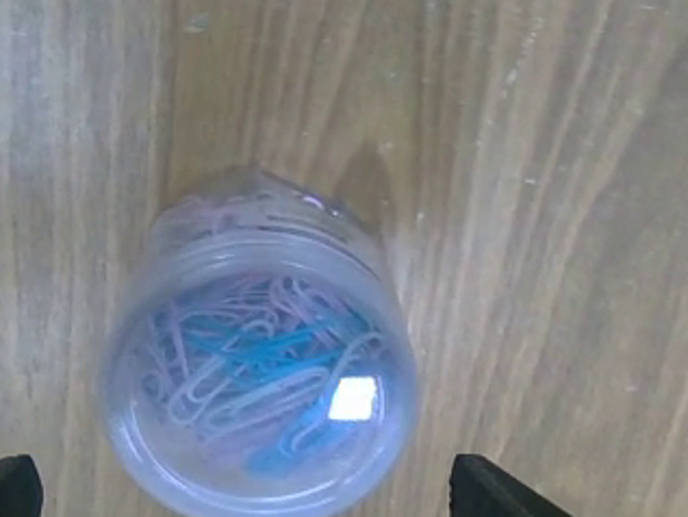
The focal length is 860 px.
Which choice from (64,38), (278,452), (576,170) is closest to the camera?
(278,452)

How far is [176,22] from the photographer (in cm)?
18.0

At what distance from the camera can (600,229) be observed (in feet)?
0.675

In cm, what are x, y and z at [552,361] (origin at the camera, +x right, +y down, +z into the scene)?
(5.2, 2.6, 21.9)

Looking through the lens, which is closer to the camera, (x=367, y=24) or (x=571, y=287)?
(x=367, y=24)

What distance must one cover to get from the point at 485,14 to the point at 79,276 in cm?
10.7

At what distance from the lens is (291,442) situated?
6.06 inches

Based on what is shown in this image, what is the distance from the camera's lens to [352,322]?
0.509 ft

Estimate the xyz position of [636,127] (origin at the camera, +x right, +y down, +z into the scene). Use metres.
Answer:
(0.064, -0.028, 0.198)

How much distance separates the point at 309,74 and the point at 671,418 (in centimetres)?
13.1

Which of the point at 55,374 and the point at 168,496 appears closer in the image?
the point at 168,496

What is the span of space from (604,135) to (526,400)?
69 millimetres

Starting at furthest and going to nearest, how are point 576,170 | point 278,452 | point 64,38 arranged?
1. point 576,170
2. point 64,38
3. point 278,452

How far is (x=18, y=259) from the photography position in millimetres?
196

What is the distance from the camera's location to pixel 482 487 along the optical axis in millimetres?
124

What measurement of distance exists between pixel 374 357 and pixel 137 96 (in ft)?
0.255

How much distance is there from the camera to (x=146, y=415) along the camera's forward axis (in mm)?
150

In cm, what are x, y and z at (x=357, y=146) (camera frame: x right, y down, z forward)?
(0.3, -2.4, 19.3)

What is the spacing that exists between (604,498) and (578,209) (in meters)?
0.087

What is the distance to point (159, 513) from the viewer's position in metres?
0.227

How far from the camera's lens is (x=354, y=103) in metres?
0.190

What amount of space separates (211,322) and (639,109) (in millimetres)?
108

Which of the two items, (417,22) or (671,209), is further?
(671,209)
